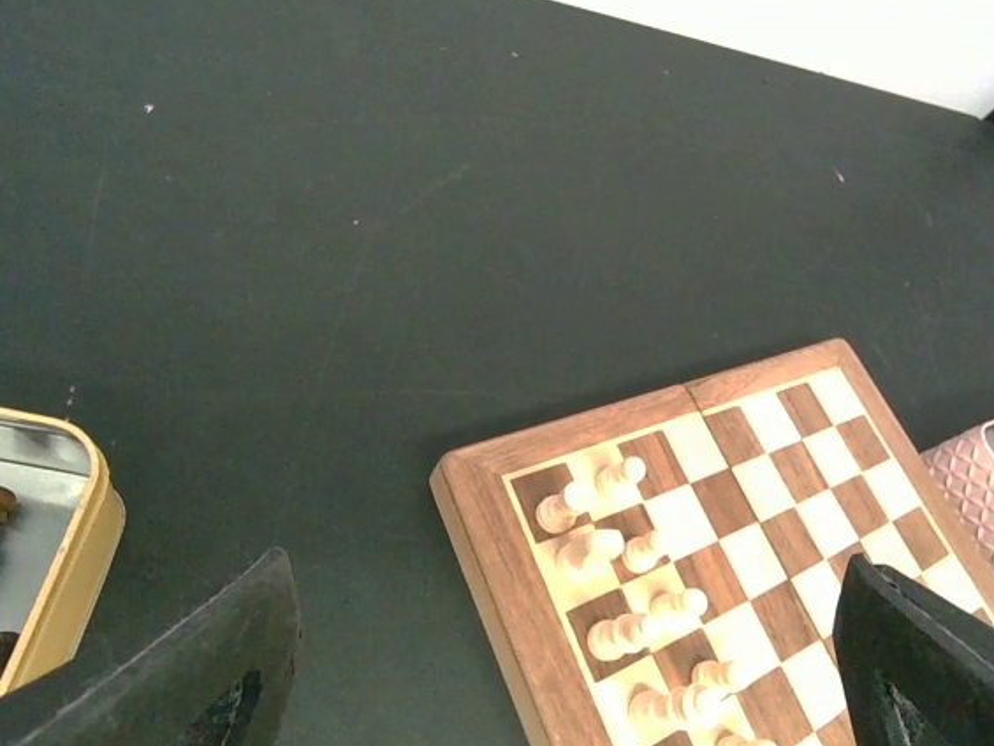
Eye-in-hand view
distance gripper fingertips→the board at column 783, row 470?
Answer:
11.9 in
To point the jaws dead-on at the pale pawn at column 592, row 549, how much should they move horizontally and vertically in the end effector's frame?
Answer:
right 0.3 in, down 4.7 in
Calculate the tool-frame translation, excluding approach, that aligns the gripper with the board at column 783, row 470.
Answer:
right 4.5 in, down 5.6 in
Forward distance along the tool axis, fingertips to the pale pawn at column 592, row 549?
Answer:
5.9 in
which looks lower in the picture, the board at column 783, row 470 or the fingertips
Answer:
the fingertips
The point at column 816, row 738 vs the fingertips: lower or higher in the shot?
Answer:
lower
